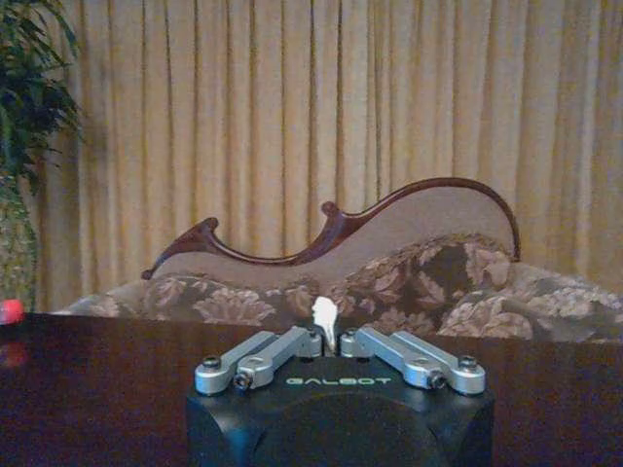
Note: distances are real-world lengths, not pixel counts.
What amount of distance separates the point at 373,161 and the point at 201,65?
1.165 metres

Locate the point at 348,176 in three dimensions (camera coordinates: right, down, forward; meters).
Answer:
(0.227, -0.341, 2.175)

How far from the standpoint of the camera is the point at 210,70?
2.244 meters

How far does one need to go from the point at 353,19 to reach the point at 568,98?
124.1 centimetres

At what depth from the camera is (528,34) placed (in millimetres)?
2031

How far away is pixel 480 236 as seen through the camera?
1398mm

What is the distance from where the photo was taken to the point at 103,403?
0.357 metres

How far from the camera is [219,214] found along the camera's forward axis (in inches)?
90.94

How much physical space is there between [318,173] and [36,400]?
1936mm

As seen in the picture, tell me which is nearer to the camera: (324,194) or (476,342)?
(476,342)

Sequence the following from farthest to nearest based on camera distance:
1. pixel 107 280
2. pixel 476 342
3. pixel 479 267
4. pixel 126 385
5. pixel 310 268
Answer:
1. pixel 107 280
2. pixel 310 268
3. pixel 479 267
4. pixel 476 342
5. pixel 126 385

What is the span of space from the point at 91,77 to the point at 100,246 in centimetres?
106.2

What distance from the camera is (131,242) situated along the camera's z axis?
7.998 ft

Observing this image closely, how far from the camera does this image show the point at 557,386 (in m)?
0.394

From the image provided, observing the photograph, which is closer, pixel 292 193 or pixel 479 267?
pixel 479 267

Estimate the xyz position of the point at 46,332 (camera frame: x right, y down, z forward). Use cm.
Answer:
(-36.4, 13.3, 52.3)

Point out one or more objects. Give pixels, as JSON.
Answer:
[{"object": "small white crumpled scrap", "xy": [325, 312]}, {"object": "cap", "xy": [11, 310]}]

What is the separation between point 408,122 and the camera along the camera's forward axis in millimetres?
2157
